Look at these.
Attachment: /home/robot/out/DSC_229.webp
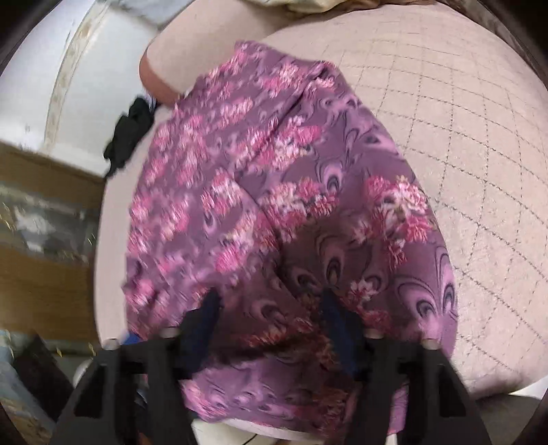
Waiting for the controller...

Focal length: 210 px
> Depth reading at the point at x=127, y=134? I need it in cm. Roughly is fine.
Around 49 centimetres
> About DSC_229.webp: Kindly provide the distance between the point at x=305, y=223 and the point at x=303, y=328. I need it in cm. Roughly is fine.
Around 8 centimetres
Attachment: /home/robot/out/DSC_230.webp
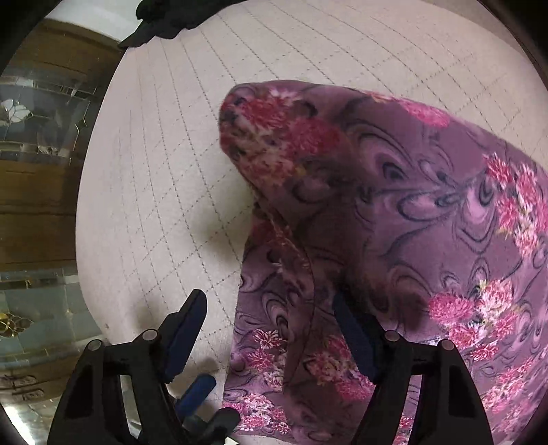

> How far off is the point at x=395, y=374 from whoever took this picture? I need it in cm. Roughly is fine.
Around 5 centimetres
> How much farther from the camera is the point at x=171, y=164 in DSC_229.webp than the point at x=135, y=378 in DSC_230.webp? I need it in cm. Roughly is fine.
24 centimetres
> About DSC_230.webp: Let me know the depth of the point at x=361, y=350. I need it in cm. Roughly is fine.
Around 7 centimetres
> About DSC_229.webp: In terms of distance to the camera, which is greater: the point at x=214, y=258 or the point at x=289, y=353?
The point at x=214, y=258
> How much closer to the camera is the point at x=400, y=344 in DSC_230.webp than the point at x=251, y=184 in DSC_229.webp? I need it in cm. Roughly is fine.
13 centimetres
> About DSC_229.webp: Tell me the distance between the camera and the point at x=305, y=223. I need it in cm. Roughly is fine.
Around 16 centimetres
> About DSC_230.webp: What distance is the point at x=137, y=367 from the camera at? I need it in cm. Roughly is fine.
Around 5 centimetres
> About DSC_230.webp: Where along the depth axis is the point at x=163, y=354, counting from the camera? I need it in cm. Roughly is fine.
Around 6 centimetres
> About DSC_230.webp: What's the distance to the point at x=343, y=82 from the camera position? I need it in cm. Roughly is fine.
Around 11 centimetres
